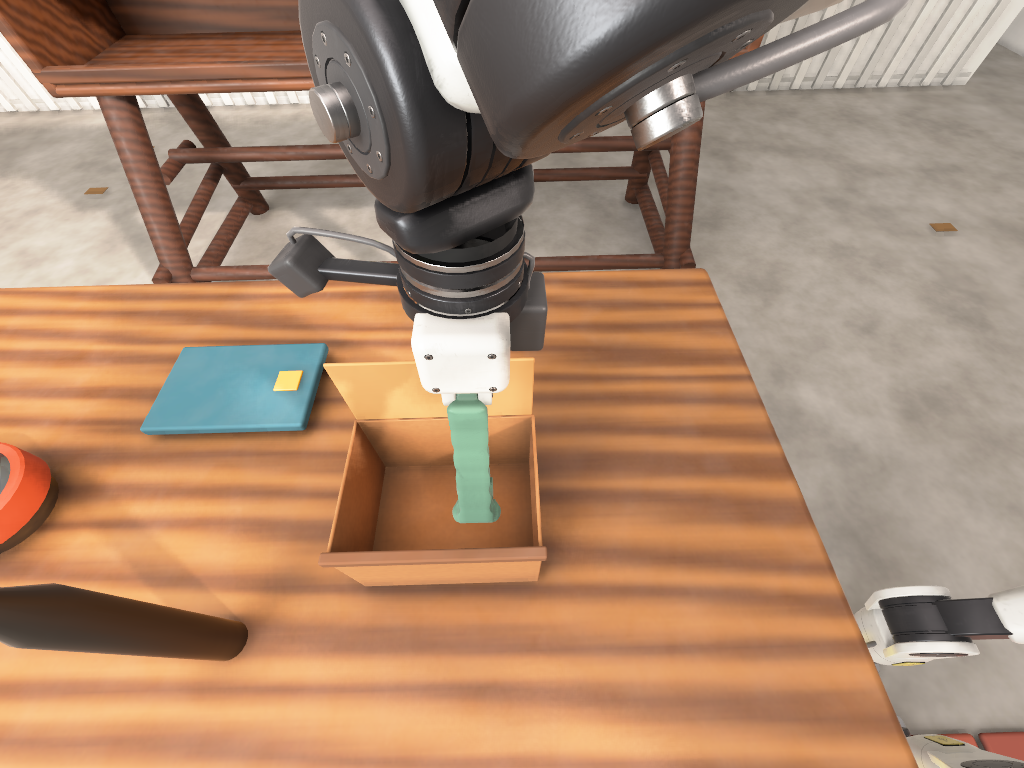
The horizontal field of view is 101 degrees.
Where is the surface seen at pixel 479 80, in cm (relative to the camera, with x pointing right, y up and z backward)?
(-0.7, 6.2, -8.7)

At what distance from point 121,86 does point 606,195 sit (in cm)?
187.7

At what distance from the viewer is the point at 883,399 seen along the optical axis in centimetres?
146.3

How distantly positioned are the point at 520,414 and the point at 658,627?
220 millimetres

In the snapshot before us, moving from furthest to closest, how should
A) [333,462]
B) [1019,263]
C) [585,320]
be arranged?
[1019,263]
[585,320]
[333,462]

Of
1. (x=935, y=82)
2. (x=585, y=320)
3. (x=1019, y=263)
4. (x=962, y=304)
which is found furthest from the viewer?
(x=935, y=82)

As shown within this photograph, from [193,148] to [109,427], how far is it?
1.609 m

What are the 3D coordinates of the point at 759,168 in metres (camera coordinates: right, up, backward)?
(1.340, 1.167, -2.310)

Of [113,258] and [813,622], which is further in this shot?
[113,258]

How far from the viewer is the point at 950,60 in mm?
2744

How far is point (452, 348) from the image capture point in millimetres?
200

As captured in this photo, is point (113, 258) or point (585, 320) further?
point (113, 258)

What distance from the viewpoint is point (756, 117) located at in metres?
2.643

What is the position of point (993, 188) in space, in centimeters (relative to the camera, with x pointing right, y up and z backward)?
(244.8, 99.4, -216.9)

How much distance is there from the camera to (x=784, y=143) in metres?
2.457

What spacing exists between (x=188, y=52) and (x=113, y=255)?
111.9 cm

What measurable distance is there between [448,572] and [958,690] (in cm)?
140.1

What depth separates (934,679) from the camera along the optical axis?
3.334 feet

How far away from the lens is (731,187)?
87.02 inches

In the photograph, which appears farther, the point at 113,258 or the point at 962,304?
the point at 113,258

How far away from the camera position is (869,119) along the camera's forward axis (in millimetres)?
2605

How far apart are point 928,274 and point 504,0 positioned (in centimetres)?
251.8

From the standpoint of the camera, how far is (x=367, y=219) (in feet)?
6.892
